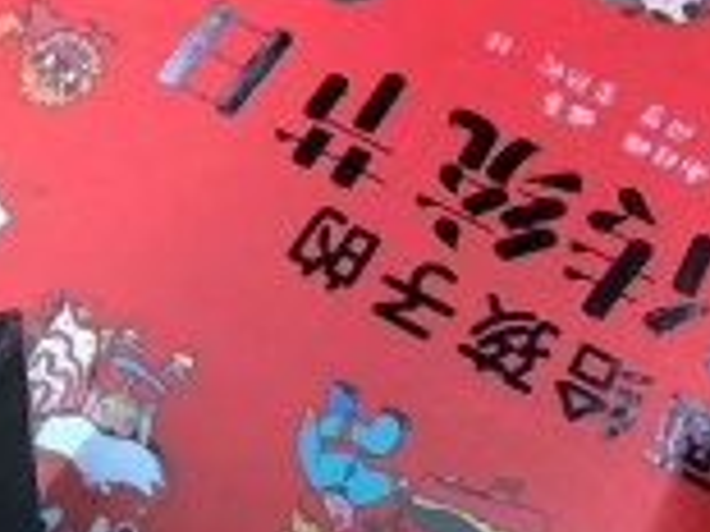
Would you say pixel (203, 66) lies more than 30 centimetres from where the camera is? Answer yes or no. No.
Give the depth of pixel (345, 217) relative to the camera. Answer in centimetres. Depth: 11.7 centimetres.
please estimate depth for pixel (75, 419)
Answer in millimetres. About 103 millimetres from the camera.
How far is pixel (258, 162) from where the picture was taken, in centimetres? Roughly 12.0 centimetres.
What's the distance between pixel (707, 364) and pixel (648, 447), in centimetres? Roughly 1.3 centimetres in a straight line.
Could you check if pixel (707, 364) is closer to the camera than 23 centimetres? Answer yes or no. Yes.
